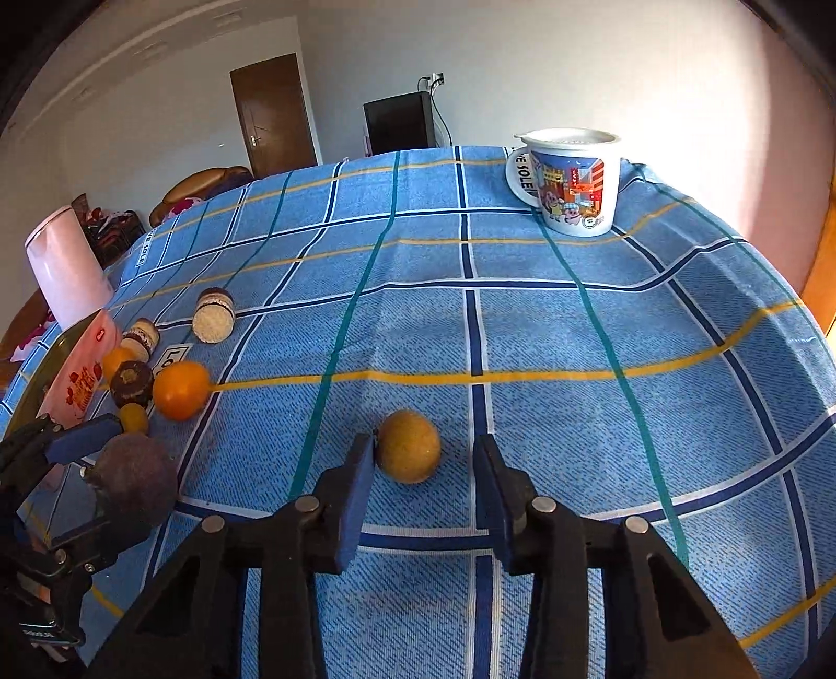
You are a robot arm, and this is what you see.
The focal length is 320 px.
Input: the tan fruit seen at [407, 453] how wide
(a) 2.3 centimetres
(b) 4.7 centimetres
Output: (a)
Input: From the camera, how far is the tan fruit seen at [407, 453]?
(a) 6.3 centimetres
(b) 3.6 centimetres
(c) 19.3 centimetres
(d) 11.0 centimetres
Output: (d)
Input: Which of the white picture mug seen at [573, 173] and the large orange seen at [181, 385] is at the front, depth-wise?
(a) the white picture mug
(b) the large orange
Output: (b)
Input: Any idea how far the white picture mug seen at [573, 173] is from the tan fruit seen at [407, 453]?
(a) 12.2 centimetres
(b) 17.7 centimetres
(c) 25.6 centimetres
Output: (c)
